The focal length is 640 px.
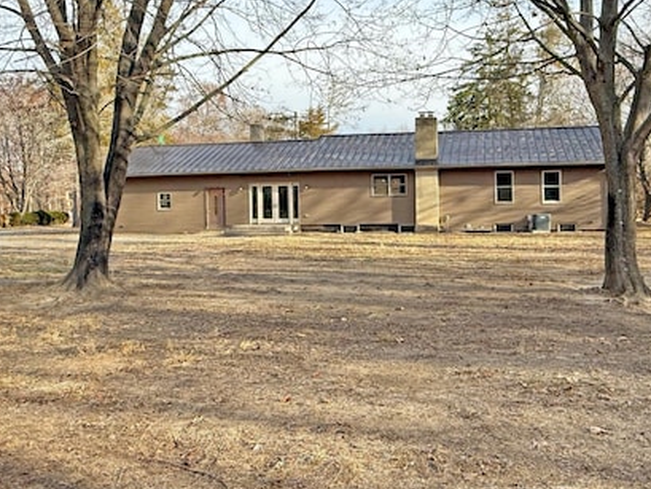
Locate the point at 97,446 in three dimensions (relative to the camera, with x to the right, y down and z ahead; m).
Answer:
(-1.27, 1.12, 3.73)

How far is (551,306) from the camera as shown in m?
8.17

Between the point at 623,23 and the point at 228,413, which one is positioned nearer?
the point at 228,413

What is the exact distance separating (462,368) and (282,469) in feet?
7.59

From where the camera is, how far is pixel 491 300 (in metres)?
8.80

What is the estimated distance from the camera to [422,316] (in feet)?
25.2

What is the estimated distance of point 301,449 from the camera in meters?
3.61

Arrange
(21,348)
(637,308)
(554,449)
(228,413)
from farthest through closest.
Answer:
(637,308)
(21,348)
(228,413)
(554,449)

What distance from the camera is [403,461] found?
3.42m

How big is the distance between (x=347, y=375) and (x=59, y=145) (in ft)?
125

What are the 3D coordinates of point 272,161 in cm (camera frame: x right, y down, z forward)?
(-220, -350, 2689)

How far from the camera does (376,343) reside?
20.6ft

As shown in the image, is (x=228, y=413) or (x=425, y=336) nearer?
(x=228, y=413)

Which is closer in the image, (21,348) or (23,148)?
(21,348)

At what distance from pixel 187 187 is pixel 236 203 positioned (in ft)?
7.75

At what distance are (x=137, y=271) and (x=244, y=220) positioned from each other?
14.2m

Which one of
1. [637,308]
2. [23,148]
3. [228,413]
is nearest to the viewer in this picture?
[228,413]

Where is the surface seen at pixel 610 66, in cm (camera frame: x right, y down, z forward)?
(397, -248, 858)

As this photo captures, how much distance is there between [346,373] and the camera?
17.0 ft

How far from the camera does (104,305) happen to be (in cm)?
886

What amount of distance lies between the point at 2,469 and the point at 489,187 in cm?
2303

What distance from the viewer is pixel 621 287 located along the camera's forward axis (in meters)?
8.63

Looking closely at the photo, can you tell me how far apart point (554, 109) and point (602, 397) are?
36.4m
